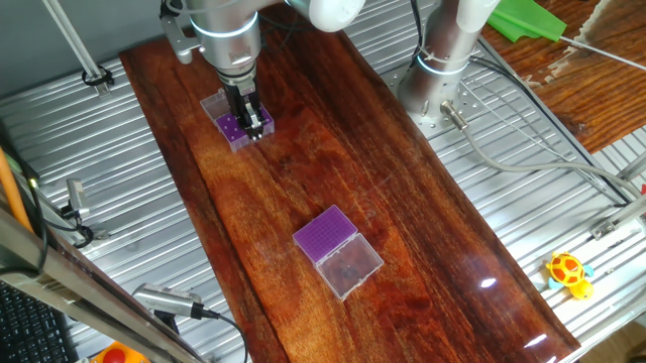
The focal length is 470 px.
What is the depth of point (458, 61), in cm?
104.6
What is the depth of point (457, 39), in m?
0.985
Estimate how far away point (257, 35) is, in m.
0.732
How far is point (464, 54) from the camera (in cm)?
103.6
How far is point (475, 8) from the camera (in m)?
0.897
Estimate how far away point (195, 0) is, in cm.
63.1
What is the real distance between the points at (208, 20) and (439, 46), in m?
0.554
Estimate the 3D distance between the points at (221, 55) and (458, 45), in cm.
54.0
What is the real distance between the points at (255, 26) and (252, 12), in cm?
3.8
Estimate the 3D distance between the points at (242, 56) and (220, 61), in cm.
3.5
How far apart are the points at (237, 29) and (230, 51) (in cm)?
4.3
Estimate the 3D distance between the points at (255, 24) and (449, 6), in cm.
42.4
